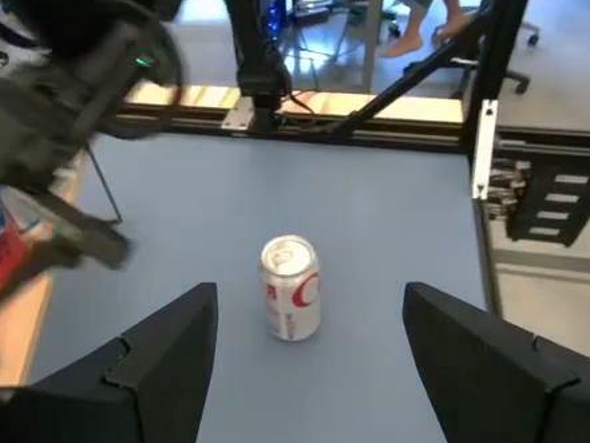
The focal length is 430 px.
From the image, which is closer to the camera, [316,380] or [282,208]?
[316,380]

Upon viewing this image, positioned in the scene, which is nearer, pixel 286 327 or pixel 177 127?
pixel 286 327

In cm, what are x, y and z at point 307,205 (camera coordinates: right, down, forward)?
(1.8, -2.6, 71.8)

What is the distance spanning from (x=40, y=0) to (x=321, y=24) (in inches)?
132.08

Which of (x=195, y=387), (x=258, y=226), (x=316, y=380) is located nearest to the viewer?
(x=195, y=387)

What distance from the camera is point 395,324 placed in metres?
0.55

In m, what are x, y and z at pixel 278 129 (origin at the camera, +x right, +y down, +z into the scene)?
(-0.032, -0.175, 0.827)

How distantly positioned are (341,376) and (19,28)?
0.45 m

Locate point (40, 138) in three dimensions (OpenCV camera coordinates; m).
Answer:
(-0.124, -0.040, 0.204)

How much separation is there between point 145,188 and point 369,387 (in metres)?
0.50

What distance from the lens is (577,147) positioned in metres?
0.79

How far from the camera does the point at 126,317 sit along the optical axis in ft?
1.82

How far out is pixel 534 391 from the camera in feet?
0.21

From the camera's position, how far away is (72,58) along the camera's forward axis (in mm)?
232

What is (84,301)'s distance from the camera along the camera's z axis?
57.3 cm

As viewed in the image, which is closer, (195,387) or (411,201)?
(195,387)

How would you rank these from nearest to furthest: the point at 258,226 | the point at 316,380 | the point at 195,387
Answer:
1. the point at 195,387
2. the point at 316,380
3. the point at 258,226

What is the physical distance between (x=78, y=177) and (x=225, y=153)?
273mm

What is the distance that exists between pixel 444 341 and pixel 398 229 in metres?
0.60

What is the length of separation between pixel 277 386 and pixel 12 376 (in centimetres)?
26.9

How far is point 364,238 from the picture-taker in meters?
0.66

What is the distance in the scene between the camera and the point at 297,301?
483 mm

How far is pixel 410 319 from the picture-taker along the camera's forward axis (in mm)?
105
